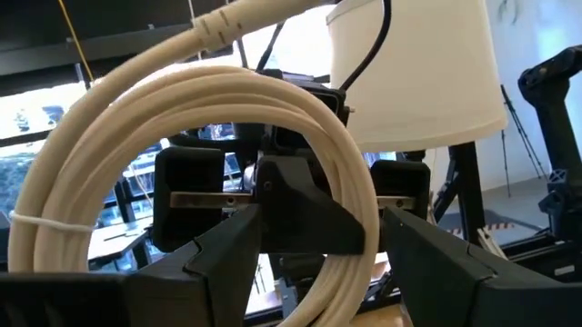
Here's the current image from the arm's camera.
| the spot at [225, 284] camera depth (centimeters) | 6.9 |
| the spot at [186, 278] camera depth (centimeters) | 5.6 |
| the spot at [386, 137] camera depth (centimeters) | 39.7 |
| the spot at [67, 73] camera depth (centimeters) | 286.7 |
